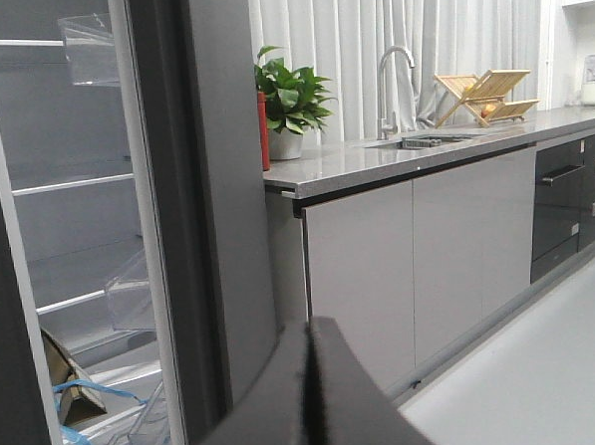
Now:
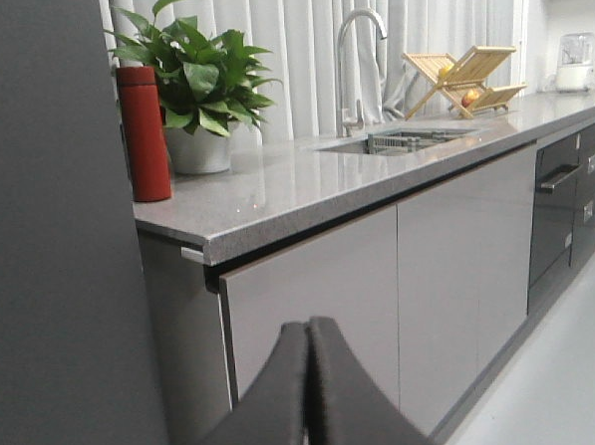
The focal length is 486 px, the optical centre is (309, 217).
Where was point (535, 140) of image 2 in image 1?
[535, 143]
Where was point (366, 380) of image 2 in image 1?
on the gripper
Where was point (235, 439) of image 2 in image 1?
on the gripper
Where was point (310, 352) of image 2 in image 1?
on the gripper
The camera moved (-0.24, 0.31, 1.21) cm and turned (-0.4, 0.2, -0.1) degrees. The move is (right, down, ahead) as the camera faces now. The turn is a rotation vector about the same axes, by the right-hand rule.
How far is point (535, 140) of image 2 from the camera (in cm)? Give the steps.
Match in image 1: (535, 143)
Lens distortion: small
With the camera's turn undone = (535, 143) rotated by (0.4, -0.2, 0.1) degrees = (533, 140)
Parallax in x = 533 - 535 = -2 px, too small to triangulate
Depth ≈ 176.3 cm
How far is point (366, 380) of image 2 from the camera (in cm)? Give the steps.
Match in image 1: it moves with the camera, so can't triangulate
Depth ≈ 8.6 cm
